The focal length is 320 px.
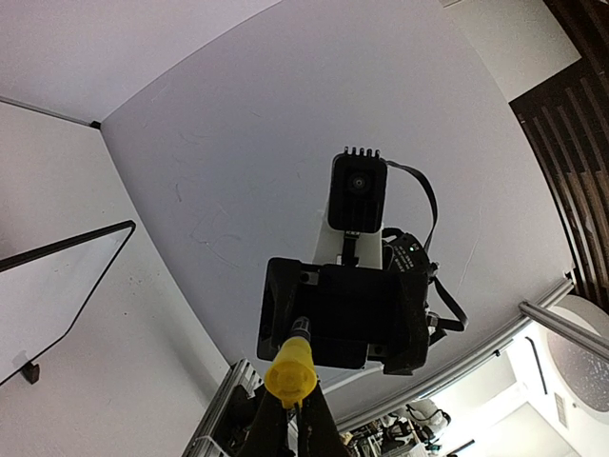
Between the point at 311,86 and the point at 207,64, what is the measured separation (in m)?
0.28

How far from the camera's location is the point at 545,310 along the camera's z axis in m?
0.63

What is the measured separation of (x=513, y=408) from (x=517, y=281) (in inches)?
184.25

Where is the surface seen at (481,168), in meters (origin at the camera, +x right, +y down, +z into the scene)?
(0.456, -0.135, 0.704)

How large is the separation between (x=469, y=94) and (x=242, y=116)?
57.8cm

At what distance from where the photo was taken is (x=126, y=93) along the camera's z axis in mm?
747

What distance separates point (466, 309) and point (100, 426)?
801mm

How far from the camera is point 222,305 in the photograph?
2.539 feet

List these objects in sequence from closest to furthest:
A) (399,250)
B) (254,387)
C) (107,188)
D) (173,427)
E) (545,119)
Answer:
(399,250)
(173,427)
(107,188)
(254,387)
(545,119)

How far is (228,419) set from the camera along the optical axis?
22.48 inches

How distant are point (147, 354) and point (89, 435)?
215 mm

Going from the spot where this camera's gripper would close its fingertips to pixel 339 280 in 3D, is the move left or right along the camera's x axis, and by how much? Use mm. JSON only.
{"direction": "right", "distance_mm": 27}

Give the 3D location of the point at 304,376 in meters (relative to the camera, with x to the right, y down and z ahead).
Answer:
(0.002, 0.037, 0.072)

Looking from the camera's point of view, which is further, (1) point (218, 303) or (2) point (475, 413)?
(2) point (475, 413)

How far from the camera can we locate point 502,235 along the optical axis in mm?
704

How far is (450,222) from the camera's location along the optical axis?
0.72 metres

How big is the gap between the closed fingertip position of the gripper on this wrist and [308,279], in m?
0.11

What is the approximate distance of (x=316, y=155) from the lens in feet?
2.44

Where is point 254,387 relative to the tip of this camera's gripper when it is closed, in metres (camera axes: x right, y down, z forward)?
(-0.107, 0.368, 0.660)

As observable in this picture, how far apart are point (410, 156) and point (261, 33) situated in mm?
493

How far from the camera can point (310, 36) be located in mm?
733

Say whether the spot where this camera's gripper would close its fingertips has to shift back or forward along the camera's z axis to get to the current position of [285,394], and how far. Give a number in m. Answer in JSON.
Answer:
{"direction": "back", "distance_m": 0.022}

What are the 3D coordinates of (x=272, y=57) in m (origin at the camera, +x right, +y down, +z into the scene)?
(-0.060, -0.415, 0.744)

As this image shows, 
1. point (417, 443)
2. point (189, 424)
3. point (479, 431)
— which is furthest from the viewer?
point (479, 431)

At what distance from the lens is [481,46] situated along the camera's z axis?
46.45 inches

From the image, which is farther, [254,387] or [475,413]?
[475,413]

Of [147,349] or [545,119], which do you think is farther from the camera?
[545,119]
